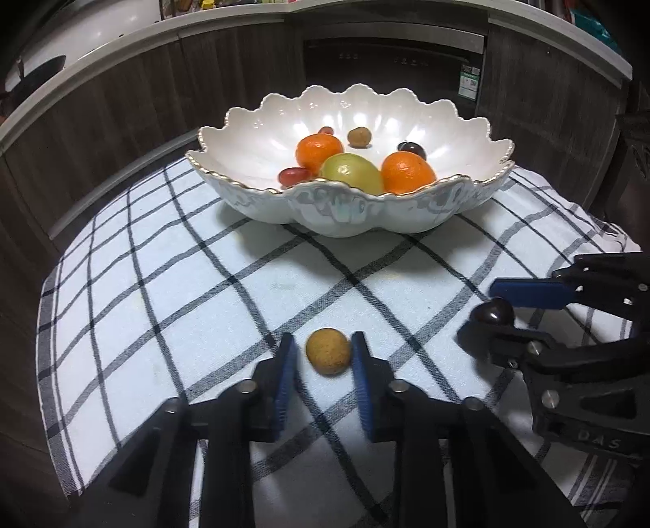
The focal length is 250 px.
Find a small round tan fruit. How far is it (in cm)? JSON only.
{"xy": [328, 347], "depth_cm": 11.0}
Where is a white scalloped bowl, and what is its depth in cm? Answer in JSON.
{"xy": [242, 156], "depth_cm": 22.3}
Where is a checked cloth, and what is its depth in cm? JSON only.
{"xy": [172, 292], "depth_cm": 15.5}
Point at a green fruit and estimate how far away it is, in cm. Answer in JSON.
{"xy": [353, 169], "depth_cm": 14.6}
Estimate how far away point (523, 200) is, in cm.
19.7
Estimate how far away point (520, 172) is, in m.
0.234
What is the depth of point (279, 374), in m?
0.087
